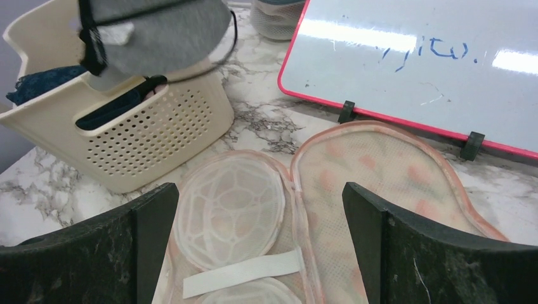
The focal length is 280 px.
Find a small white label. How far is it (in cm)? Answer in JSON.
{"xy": [117, 33], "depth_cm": 23.0}
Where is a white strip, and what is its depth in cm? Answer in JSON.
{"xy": [275, 265], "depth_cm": 30.7}
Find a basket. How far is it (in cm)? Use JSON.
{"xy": [127, 152], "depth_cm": 36.7}
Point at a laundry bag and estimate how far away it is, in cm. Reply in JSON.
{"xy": [260, 250], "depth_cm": 32.2}
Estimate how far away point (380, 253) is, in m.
0.099
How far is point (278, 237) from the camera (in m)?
0.328
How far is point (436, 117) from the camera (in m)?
0.320
